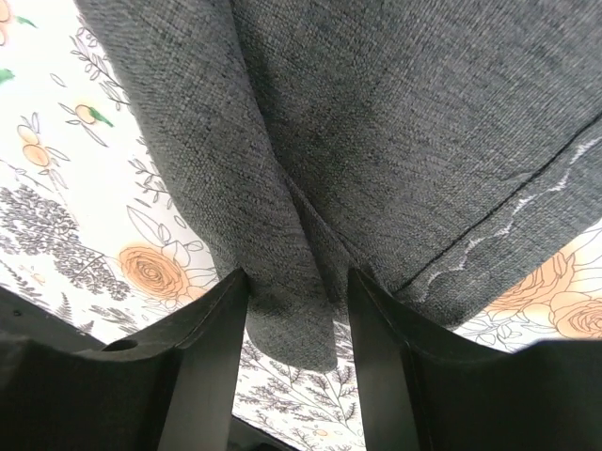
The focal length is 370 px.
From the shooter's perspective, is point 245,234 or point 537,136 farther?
point 245,234

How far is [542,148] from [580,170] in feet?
0.044

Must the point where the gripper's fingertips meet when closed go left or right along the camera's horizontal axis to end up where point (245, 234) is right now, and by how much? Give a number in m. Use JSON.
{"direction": "left", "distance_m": 0.019}

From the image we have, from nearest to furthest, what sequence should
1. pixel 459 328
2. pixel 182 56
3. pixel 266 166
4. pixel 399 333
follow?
pixel 399 333 → pixel 182 56 → pixel 266 166 → pixel 459 328

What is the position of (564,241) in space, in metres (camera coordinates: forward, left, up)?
(0.127, -0.092, -0.004)

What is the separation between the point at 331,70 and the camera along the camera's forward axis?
0.114m

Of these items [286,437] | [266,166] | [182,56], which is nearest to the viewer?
[182,56]

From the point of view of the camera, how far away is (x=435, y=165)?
125 mm

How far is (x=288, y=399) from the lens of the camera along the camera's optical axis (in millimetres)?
252

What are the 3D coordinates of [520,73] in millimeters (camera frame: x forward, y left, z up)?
(102, -61, 44)

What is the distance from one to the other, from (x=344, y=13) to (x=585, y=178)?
88mm

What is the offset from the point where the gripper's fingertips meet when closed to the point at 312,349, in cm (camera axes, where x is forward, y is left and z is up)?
(2.0, -0.7, -3.6)

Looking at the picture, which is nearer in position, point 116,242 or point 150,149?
point 150,149

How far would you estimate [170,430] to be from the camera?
6.6cm

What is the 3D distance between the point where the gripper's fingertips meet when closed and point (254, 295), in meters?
0.020

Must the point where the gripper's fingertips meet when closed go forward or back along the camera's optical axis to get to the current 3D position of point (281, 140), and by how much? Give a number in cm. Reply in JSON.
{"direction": "back", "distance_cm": 1.9}

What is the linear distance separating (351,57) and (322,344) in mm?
119

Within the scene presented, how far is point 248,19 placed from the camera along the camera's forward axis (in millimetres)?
110

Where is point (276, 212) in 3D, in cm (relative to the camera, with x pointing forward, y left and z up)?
(13.2, 0.9, 0.6)

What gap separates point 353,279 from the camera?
134 mm

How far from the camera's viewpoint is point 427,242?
0.143m

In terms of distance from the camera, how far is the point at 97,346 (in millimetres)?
272

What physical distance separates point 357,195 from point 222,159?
0.168 feet

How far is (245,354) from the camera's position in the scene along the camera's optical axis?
0.228 meters

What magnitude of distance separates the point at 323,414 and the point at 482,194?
0.639 ft

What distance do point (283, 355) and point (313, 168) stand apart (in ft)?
0.300
